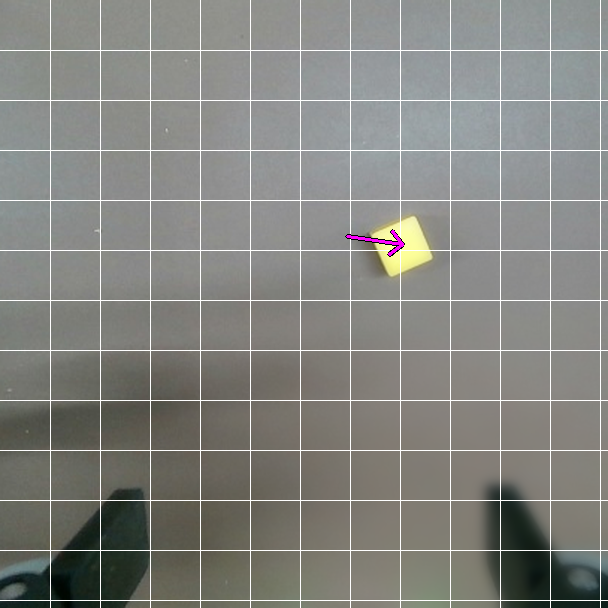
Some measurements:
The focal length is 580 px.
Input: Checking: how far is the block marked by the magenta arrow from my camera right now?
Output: around 61.6 cm
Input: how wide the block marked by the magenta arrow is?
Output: around 5.4 cm
